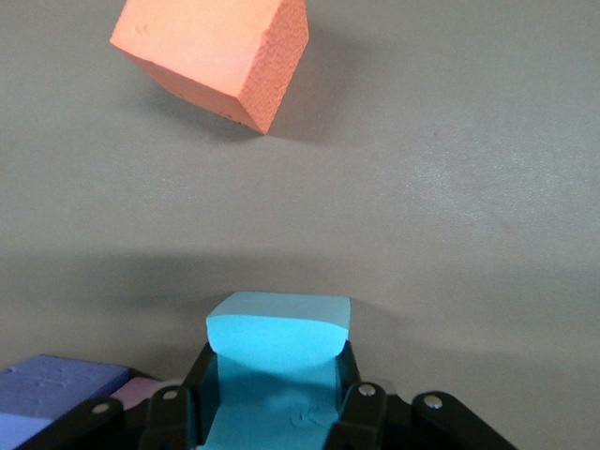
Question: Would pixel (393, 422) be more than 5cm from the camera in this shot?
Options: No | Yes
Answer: Yes

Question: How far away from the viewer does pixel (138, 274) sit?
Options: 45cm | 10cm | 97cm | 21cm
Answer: 21cm

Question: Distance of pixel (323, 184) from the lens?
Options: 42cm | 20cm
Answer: 20cm

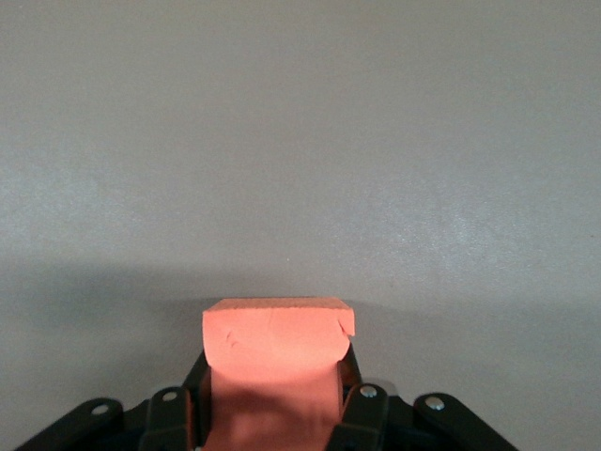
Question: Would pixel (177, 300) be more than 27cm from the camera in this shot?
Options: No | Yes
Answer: No

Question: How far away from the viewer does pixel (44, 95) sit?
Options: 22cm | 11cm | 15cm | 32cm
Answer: 22cm

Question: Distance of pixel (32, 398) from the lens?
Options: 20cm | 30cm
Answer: 20cm

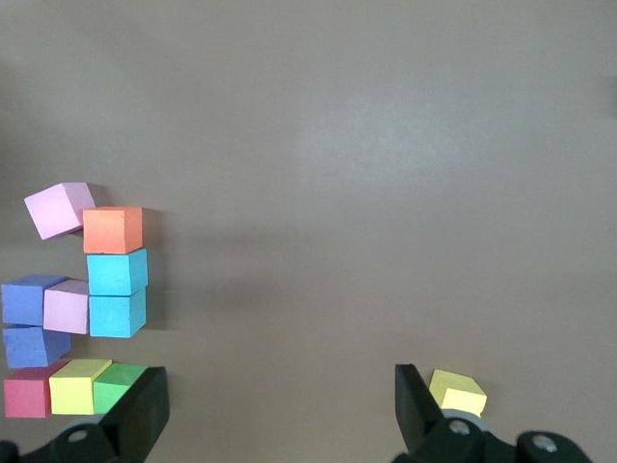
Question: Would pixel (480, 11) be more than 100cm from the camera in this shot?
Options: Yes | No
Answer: No

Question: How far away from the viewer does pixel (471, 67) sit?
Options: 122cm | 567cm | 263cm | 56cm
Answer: 56cm

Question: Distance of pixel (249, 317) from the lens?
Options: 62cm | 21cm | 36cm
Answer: 62cm

